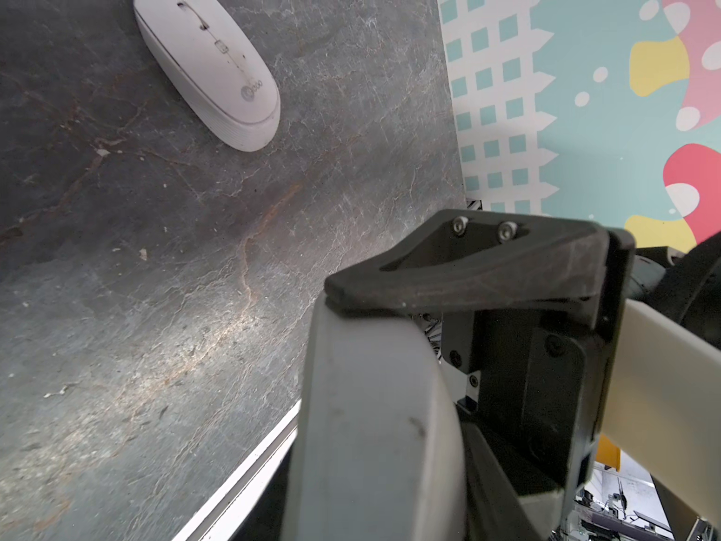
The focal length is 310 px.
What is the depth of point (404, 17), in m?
0.42
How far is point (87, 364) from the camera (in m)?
0.17
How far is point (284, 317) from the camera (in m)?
0.27
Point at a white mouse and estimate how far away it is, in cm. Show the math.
Position in the image: (206, 55)
Opposite edges: (177, 89), (247, 38)
Apparent size = sqrt((247 - 177)^2 + (89 - 38)^2) = 87 px
True size ≈ 5.6 cm
Distance from the camera = focal length * true size / apparent size = 310 * 5.6 / 87 = 20.0 cm
